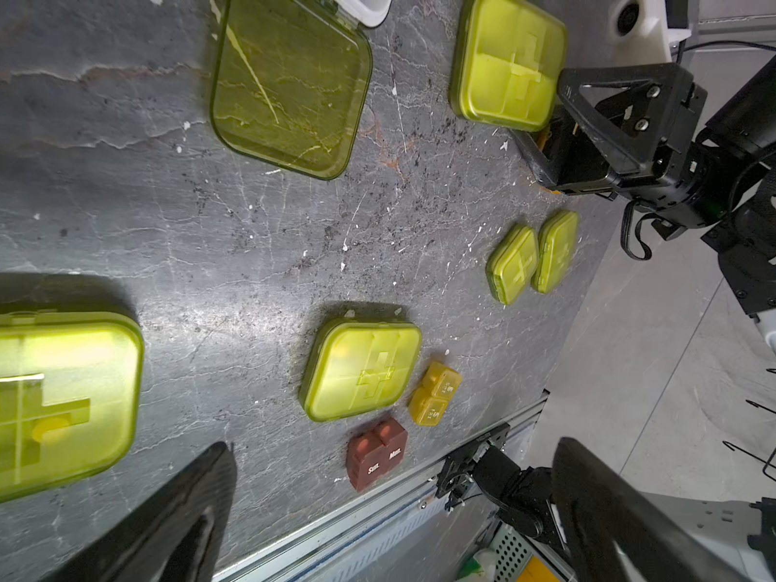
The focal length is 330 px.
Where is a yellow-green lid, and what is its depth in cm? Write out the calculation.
Pixel: (33, 379)
Edges: (35, 313), (35, 491)
Size in pixels = 491 - 313 = 178 px
Actual size ≈ 6.8 cm
Depth = focal length × actual size / size in pixels = 330 × 6.8 / 178 = 12.6 cm
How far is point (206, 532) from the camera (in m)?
0.083
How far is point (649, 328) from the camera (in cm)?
65.8
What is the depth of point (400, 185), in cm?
22.5
